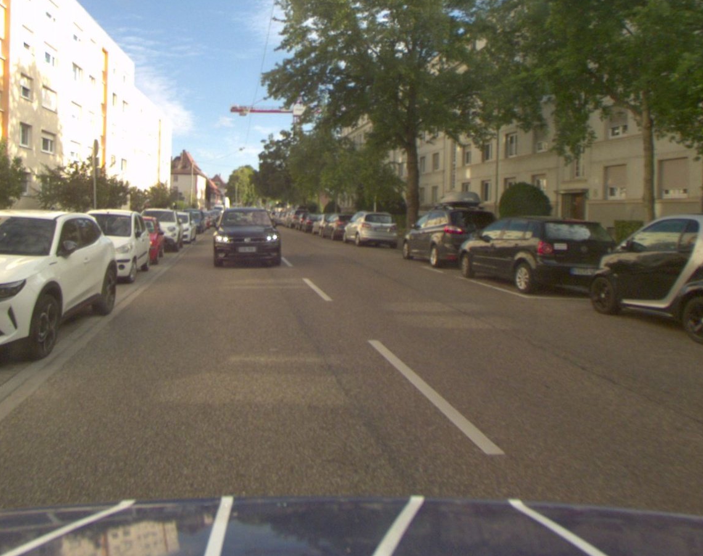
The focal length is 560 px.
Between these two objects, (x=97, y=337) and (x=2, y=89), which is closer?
(x=97, y=337)

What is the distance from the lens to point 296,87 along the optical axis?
2833 cm

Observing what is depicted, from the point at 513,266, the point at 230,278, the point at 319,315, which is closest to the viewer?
the point at 319,315

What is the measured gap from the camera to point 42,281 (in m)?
5.43

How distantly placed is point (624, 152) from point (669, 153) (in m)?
2.71

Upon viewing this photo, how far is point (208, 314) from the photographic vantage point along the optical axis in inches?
349

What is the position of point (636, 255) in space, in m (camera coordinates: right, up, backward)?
(3.73, 0.37, -8.78)

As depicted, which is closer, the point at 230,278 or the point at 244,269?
the point at 230,278

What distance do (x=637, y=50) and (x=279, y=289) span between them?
31.2ft

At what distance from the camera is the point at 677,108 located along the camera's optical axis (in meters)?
13.2

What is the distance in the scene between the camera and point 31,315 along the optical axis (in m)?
5.06

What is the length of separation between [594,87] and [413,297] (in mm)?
10147

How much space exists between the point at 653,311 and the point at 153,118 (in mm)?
74134

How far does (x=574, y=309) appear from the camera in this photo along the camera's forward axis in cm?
1051

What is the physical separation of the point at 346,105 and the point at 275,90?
14.9ft

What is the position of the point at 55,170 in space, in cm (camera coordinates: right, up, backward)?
(-1647, 583, -2815)

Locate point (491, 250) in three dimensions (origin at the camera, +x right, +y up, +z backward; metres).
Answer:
(2.68, 0.61, -12.39)

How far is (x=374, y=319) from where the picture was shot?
856 centimetres

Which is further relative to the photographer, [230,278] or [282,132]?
[282,132]

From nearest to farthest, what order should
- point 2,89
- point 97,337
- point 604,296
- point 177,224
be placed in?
point 97,337
point 604,296
point 177,224
point 2,89

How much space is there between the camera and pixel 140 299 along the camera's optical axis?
10198 millimetres

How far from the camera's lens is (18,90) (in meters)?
26.4

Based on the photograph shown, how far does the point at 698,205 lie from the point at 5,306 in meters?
27.0
